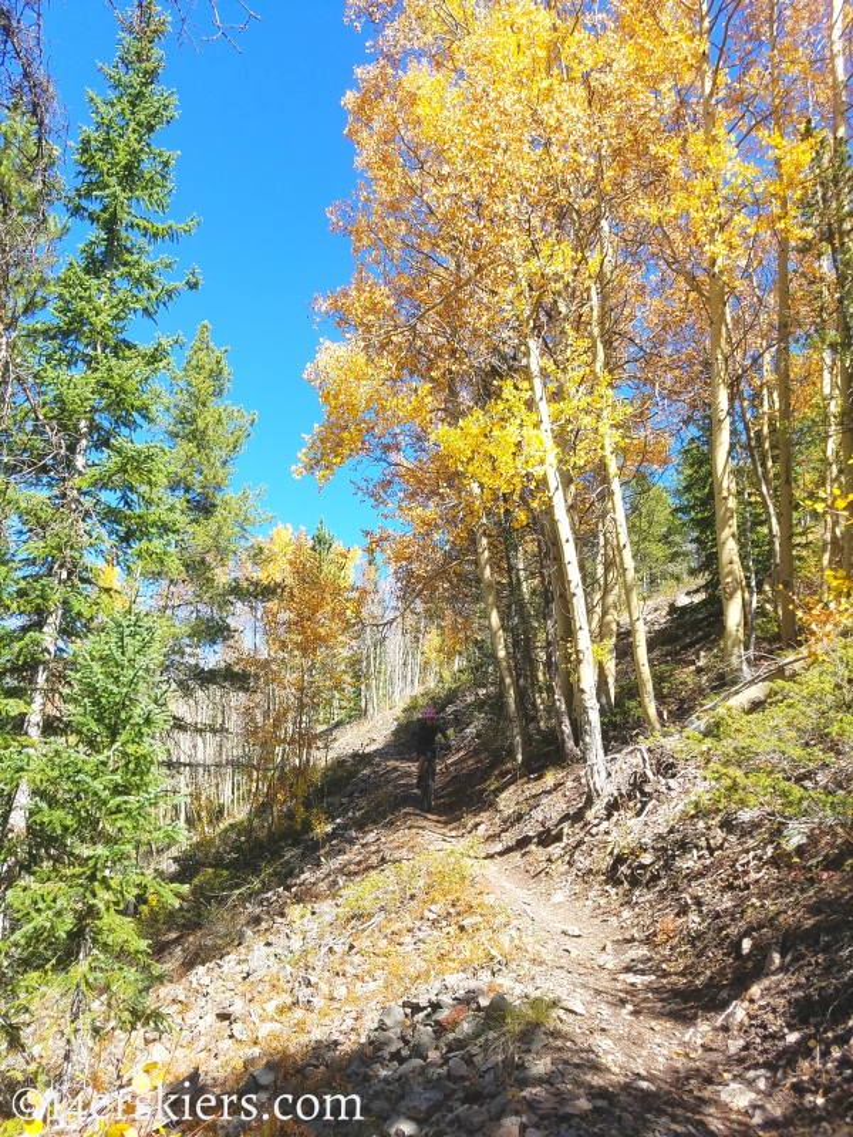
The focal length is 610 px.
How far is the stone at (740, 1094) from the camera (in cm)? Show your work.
Opposite edges: (719, 1095), (757, 1095)
Actual size: about 18.2 cm
Apparent size = 757 - 719 = 38 px
Depth = focal length * actual size / apparent size = 610 * 18.2 / 38 = 292.2 cm
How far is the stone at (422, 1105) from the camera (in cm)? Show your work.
Opposite edges: (398, 1103), (441, 1103)
Actual size: about 22.7 cm
Apparent size = 441 - 398 = 43 px
Depth = focal length * actual size / apparent size = 610 * 22.7 / 43 = 322.0 cm
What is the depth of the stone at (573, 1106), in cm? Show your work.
Opposite edges: (558, 1111), (591, 1103)
Actual size: about 15.9 cm
Apparent size = sqrt((591 - 558)^2 + (1111 - 1103)^2) = 34 px
Depth = focal length * actual size / apparent size = 610 * 15.9 / 34 = 285.3 cm
